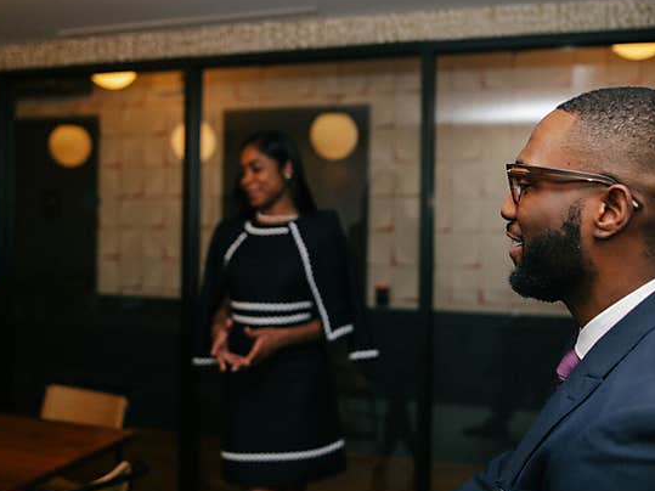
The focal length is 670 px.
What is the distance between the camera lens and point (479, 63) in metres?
2.99

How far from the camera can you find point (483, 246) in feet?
9.73

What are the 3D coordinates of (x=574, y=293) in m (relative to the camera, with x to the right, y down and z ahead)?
(0.39, 0.08, 1.06)

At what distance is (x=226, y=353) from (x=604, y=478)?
1795 millimetres

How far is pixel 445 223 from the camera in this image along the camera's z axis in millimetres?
3011

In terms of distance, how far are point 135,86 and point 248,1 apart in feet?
2.89

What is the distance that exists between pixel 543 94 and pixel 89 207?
2361 millimetres

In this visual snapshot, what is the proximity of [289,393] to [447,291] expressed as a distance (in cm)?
96

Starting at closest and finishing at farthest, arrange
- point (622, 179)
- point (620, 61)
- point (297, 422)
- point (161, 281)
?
1. point (622, 179)
2. point (297, 422)
3. point (620, 61)
4. point (161, 281)

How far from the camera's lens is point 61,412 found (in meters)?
2.58

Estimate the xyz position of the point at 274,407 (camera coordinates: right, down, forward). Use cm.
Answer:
(-20, 60, 242)

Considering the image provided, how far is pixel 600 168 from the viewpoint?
100 centimetres

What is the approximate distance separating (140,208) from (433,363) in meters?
1.70

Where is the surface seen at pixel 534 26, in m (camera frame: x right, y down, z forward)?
(0.89, -0.94, 2.89)

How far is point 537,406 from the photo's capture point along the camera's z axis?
9.67 feet

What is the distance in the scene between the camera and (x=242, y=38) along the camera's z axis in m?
3.24

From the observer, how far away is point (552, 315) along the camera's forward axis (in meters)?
2.89

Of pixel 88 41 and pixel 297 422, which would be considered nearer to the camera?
pixel 297 422

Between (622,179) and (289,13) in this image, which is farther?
(289,13)

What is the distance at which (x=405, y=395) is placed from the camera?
3.09 metres

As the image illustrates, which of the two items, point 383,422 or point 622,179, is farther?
point 383,422

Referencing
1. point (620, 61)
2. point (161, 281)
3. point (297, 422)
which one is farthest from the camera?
point (161, 281)

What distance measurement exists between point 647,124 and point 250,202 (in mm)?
1754
